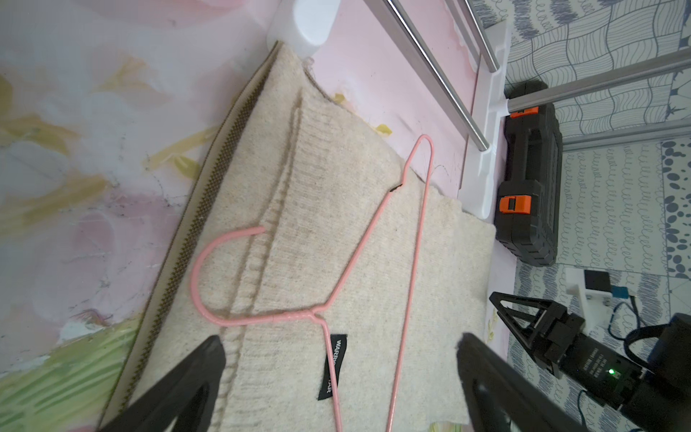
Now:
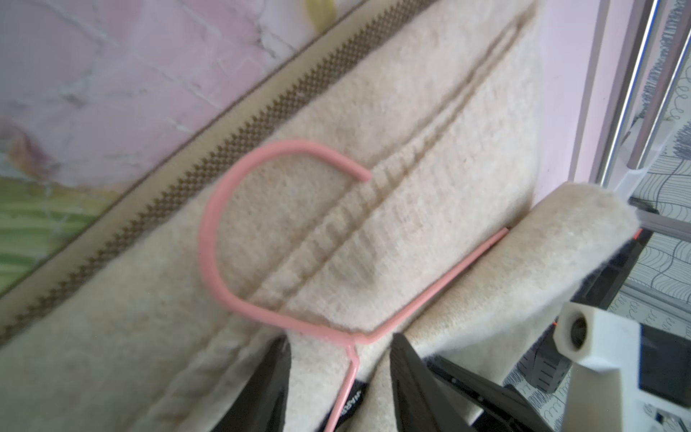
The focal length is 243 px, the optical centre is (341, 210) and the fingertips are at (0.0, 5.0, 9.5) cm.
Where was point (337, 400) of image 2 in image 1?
[326, 351]
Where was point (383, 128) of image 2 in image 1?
[251, 204]
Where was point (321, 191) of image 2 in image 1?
[236, 253]
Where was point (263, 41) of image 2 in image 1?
[171, 203]
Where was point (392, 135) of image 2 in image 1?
[259, 203]
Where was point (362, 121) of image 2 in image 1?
[236, 210]
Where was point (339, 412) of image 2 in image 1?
[332, 358]
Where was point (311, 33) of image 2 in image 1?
[192, 182]
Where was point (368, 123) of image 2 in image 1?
[240, 209]
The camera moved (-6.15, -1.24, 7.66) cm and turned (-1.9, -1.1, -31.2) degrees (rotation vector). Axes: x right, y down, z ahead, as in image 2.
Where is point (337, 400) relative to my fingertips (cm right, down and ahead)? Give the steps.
In image 1: (326, 351)
Lens distortion: small
Corrected for the turn = (326, 351) rotated by (1.9, 1.1, 31.2) degrees = (263, 314)
Disparity in y = 314 - 400 = -86 px
Pixels from centre = 314 - 210 = 104 px
Depth = (focal length * move down - pixels from centre * move ahead) / disparity = (243 * (-1.24) - 104 * 7.66) / (-86) = (-301.32 - 796.64) / (-86) = -1097.96 / (-86) = 12.8 cm
Right of the camera ~ -0.2 cm
Down from the camera ~ 9.4 cm
From the fingertips = (right, down, depth) - fingertips = (-0.2, 9.4, 12.8) - (0.0, 5.0, 9.5) = (-0.2, 4.4, 3.3) cm
Between the fingers? no
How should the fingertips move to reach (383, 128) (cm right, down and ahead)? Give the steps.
In image 1: (251, 204)
Lens distortion: small
Corrected for the turn = (251, 204) rotated by (1.9, 1.1, 31.2) degrees = (274, 152)
Disparity in x = 274 - 383 = -109 px
Pixels from centre = 274 - 341 = -67 px
Depth = (focal length * move right - pixels from centre * move ahead) / disparity = (243 * (-6.15) - (-67) * 7.66) / (-109) = (-1494.45 - (-513.22)) / (-109) = -981.23 / (-109) = 9.0 cm
Right of the camera ~ 1.5 cm
Down from the camera ~ -2.8 cm
From the fingertips = (right, down, depth) - fingertips = (1.5, -2.8, 9.0) - (0.0, 5.0, 9.5) = (1.5, -7.8, -0.5) cm
Between the fingers? no
